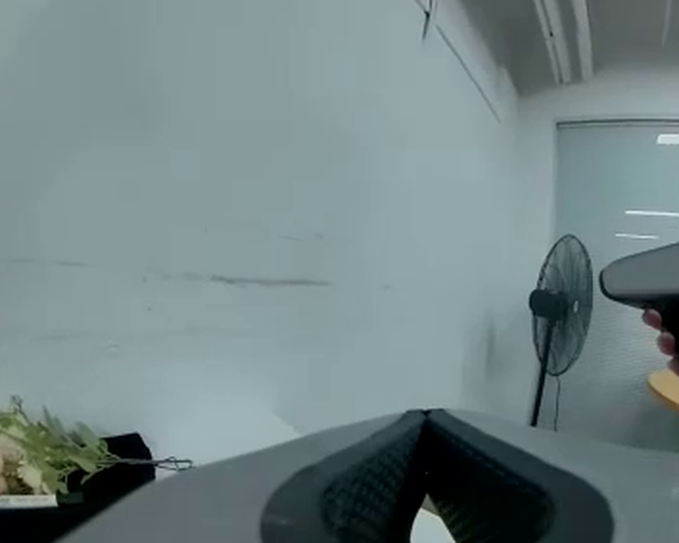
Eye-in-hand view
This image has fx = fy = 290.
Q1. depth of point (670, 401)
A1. Around 0.579 m.

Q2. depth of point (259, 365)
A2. Around 0.644 m.

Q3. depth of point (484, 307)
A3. Around 1.529 m.

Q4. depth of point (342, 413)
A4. Around 0.822 m.

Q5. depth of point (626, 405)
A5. Around 1.157 m.

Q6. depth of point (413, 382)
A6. Around 1.069 m.

